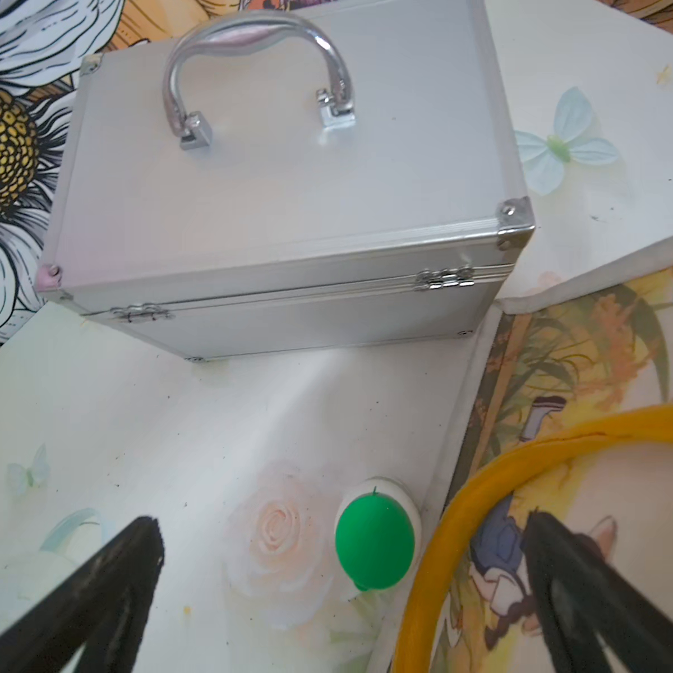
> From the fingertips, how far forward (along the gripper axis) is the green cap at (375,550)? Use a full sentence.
The axial distance from the jaws to the green cap at (375,550) is 2.4 inches.
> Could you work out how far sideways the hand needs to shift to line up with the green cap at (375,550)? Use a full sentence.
Measured left/right from the fingertips, the green cap at (375,550) sits 0.6 inches right.
